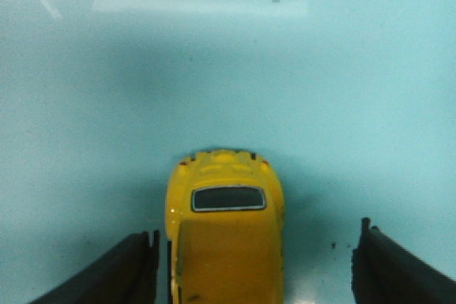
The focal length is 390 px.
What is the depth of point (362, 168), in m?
0.185
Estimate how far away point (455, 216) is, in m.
0.189
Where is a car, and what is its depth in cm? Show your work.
Pixel: (225, 201)
Edge pixels: (170, 262), (282, 261)
Span in the image = sqrt((282 - 170)**2 + (262 - 261)**2) = 112 px
Physical span ~ 4.0 cm
Distance = focal length * physical span / span in the image = 390 * 4.0 / 112 = 13.9 cm
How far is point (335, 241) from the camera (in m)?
0.179
